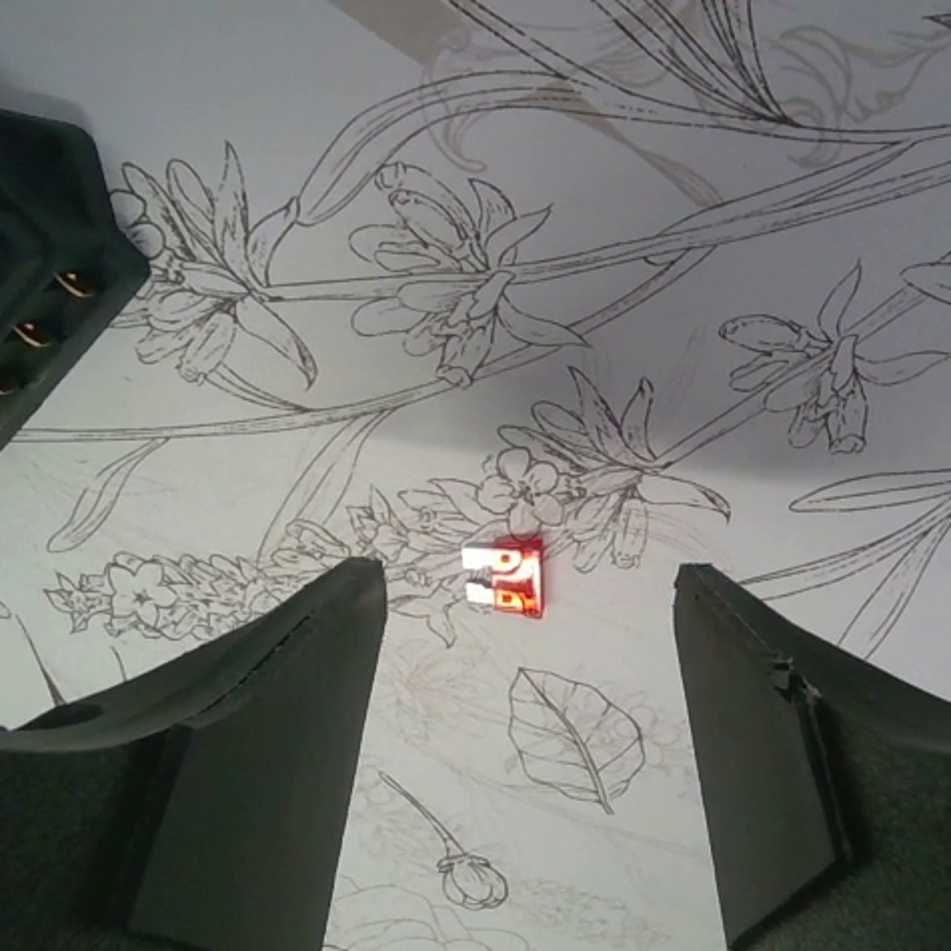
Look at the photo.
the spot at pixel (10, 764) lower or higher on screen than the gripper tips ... lower
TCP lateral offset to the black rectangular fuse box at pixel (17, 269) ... left by 0.09 metres
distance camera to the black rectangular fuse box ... 0.14 metres
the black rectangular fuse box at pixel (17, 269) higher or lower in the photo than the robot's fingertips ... higher
